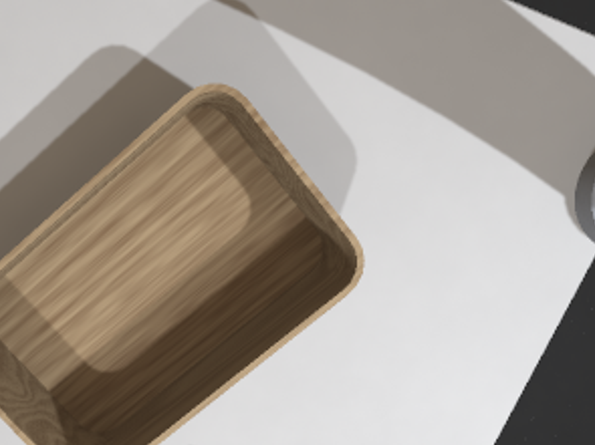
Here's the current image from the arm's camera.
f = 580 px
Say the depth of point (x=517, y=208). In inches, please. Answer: about 18.5 inches
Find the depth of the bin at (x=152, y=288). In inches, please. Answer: about 16.1 inches
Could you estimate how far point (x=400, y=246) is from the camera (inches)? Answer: about 17.8 inches
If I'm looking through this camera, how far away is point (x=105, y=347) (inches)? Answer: about 15.9 inches
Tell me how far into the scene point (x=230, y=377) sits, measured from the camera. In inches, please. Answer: about 13.8 inches
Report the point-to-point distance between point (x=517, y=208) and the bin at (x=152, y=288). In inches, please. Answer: about 10.6 inches
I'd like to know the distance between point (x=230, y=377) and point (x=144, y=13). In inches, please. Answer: about 9.8 inches
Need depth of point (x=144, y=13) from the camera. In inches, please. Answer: about 15.7 inches
